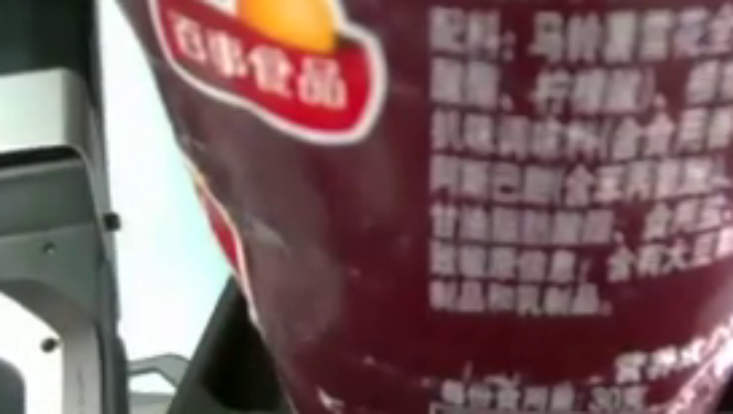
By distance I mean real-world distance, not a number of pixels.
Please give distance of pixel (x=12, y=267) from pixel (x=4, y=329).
approx. 4.0 centimetres
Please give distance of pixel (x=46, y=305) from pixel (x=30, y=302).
approx. 0.8 centimetres
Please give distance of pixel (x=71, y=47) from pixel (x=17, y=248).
approx. 11.4 centimetres
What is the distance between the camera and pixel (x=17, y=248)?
approx. 44.5 centimetres
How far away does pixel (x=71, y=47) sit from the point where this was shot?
approx. 47.9 centimetres
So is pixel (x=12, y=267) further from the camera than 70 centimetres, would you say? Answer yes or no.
no
